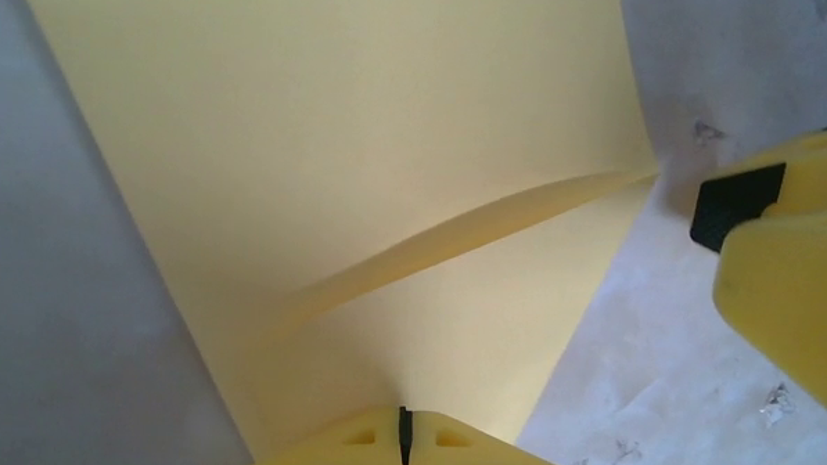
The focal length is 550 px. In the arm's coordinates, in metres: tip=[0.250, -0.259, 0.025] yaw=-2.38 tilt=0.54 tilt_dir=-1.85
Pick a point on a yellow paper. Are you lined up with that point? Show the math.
Yellow paper: at (308, 85)
Spot straight below the gripper: (378, 409)
Gap right in the image ≈ -0.011 m
Gap up in the image ≈ 0.059 m
Image right, in the arm's axes = (cos(yaw), sin(yaw)) = (cos(-2.38), sin(-2.38)) = (-0.724, -0.690)
Image up, in the arm's axes = (-sin(yaw), cos(yaw)) = (0.690, -0.724)
Move = gap right × image right + gap up × image up = -0.011 × (-0.724, -0.690) + 0.059 × (0.690, -0.724) = (0.049, -0.035) m
Goal = tip + move = (0.250, -0.259) + (0.049, -0.035) = (0.299, -0.294) m
Distance to move = √(0.049² + (-0.035)²) = 0.060 m
Lined up (within 0.02 m)? 0.060 ≥ 0.02, so no
